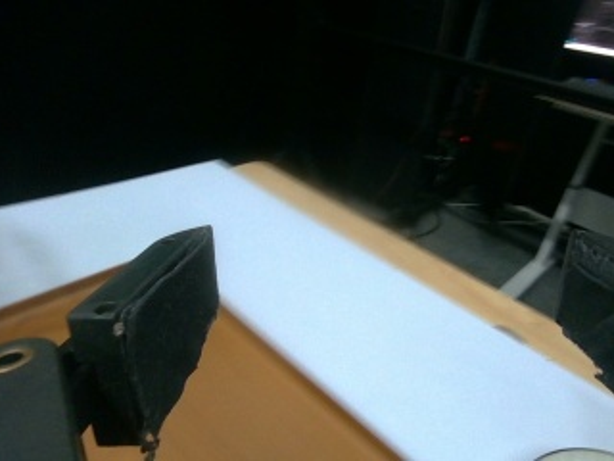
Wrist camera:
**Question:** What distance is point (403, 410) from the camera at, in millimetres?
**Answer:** 354 mm

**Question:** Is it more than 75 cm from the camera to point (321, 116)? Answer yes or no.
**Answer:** Yes

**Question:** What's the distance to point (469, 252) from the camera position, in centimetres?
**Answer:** 177.7 cm

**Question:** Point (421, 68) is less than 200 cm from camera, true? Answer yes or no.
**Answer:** Yes

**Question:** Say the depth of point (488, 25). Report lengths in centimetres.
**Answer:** 172.7 cm

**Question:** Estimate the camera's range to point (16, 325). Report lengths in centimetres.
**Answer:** 39.6 cm

